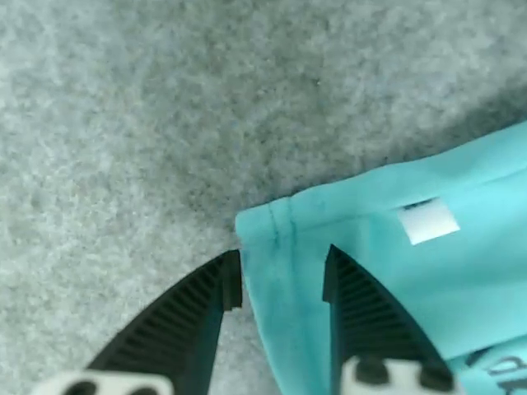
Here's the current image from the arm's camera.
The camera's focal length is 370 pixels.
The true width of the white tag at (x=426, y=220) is 1.5 centimeters.
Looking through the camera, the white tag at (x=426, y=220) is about 12.3 centimeters away.
